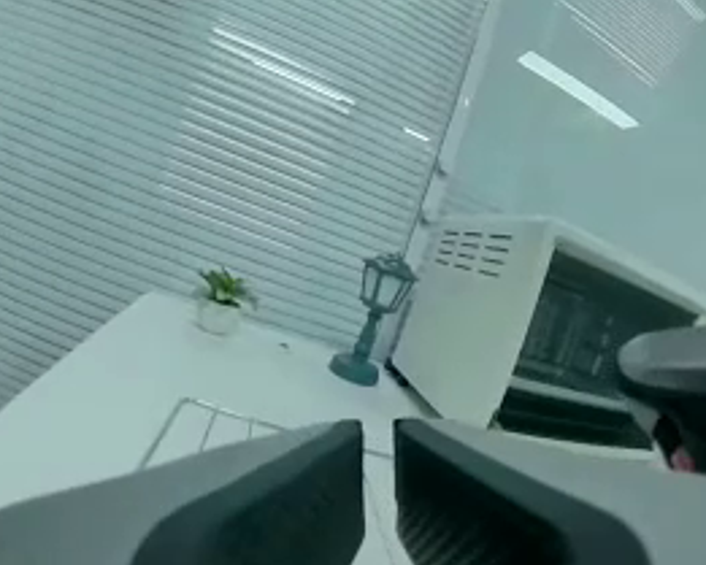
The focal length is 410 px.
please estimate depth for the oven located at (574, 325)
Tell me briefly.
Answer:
It's about 70.3 cm away.
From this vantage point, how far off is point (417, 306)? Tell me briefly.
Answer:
I'd estimate 61.3 cm.
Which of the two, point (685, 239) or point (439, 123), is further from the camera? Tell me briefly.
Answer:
Point (685, 239), it's more distant.
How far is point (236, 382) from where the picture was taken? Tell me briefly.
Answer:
Point (236, 382) sits about 41.6 cm away.
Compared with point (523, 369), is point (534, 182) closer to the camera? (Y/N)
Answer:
N
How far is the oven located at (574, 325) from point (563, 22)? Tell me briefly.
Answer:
Somewhere around 66.1 cm.
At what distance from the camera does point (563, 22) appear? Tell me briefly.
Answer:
It's about 73.1 cm away.
